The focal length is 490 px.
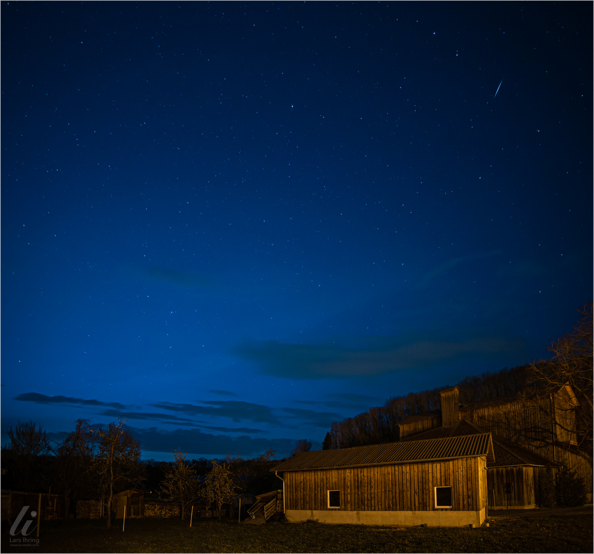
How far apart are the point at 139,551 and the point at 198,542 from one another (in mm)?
3289

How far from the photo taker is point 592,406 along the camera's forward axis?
98.4 feet

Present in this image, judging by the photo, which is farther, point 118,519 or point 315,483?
point 118,519

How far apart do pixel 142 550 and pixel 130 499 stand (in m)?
34.7

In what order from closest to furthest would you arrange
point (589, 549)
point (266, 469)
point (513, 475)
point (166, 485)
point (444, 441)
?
point (589, 549), point (444, 441), point (513, 475), point (166, 485), point (266, 469)

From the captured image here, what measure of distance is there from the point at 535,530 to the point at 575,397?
19406mm

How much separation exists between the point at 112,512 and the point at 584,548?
4575 centimetres

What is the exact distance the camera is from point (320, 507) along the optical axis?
2894 centimetres

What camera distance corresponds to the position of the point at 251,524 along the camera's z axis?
31266mm

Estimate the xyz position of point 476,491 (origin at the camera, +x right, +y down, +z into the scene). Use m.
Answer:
(8.21, 9.79, 22.27)

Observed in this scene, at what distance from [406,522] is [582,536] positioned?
9.46 m

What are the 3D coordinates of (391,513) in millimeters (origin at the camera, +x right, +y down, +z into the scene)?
(4896, 12213, 25125)

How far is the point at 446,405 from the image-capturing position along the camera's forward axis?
41000 mm

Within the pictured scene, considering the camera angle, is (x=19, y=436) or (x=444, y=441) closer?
(x=444, y=441)

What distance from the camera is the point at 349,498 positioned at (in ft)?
90.3

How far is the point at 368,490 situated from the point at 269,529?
18.9 ft

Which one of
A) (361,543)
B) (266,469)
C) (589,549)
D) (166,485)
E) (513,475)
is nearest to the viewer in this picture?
(589,549)

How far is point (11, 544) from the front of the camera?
20594mm

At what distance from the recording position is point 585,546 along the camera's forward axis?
15.4m

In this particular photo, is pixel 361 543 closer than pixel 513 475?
Yes

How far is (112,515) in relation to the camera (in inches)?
1898

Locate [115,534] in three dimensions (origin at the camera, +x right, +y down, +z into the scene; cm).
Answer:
(-942, 1337, 2527)

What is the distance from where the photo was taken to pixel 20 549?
19.4 metres
